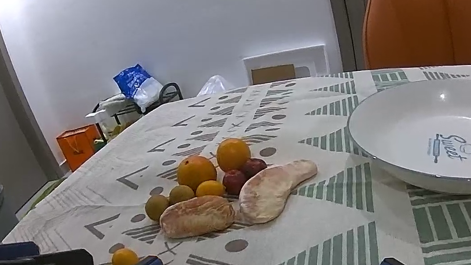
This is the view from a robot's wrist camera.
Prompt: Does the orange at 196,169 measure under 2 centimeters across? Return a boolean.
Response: false

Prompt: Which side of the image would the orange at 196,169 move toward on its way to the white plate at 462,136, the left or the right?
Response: right

